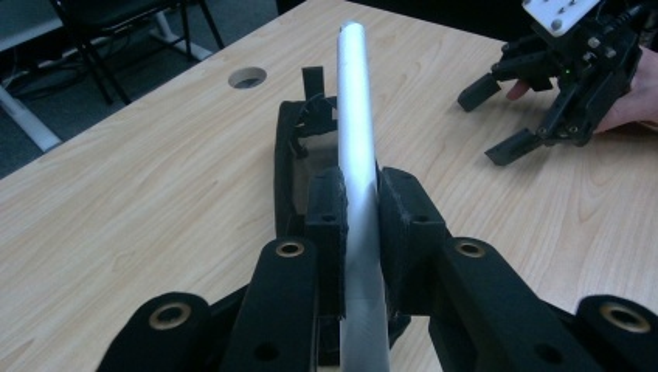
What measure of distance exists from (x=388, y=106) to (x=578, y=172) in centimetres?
19.3

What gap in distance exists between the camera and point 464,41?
0.457m

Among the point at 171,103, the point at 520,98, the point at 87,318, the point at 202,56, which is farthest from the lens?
the point at 202,56

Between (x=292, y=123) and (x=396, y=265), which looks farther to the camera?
(x=292, y=123)

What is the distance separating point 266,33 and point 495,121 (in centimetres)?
35.2

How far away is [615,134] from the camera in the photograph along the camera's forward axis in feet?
1.076

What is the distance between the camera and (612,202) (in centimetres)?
28.0

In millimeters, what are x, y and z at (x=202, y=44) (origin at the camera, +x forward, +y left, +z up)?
(1786, 675, 759)

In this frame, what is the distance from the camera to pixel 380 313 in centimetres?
9.0

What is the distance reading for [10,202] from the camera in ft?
1.066

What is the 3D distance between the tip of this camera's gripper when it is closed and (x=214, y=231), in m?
0.206

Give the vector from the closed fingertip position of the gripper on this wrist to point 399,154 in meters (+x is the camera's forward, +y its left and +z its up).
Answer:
(0.218, -0.060, 0.039)

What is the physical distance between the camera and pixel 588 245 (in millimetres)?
257

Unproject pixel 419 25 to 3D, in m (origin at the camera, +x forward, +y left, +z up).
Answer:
(0.490, -0.132, 0.235)

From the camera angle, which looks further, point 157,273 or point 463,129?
point 463,129

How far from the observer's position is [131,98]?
1503 mm

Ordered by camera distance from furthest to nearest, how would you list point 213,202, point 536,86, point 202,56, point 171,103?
point 202,56 > point 171,103 > point 536,86 > point 213,202

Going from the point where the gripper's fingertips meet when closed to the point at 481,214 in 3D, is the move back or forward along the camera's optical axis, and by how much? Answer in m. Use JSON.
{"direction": "forward", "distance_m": 0.167}

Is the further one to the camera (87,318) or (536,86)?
(536,86)

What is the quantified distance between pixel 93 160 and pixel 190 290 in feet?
0.674

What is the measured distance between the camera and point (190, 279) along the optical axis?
260 millimetres

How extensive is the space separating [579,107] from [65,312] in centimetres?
41.9

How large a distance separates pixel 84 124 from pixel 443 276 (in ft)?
5.675

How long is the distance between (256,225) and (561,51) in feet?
0.925

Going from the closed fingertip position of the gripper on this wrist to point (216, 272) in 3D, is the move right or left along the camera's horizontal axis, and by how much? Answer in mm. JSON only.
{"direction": "left", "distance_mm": 98}

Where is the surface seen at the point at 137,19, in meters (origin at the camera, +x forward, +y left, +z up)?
(1.122, 0.644, 0.562)

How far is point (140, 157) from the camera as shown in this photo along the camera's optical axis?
0.352 metres
